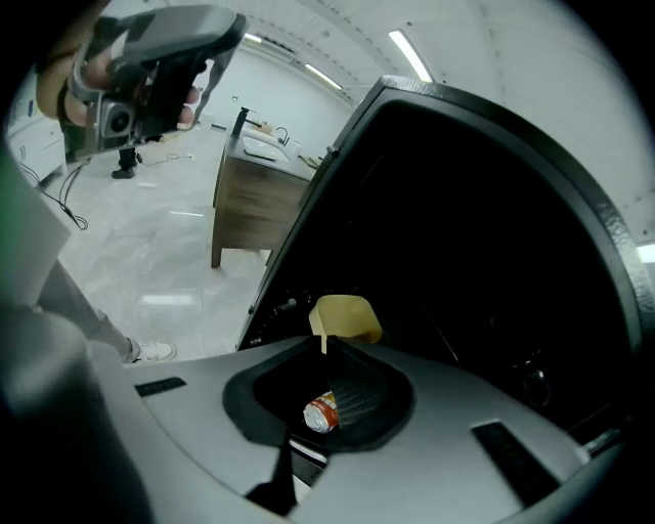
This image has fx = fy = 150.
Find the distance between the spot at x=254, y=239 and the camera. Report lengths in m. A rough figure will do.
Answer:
1.01 m
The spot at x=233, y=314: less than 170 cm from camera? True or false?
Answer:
True
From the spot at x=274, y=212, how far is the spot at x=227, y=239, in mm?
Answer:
367 mm
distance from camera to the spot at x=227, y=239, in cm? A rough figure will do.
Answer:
90 cm
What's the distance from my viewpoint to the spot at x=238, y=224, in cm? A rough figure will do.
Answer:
85 cm
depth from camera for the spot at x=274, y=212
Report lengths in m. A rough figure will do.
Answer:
0.90 m
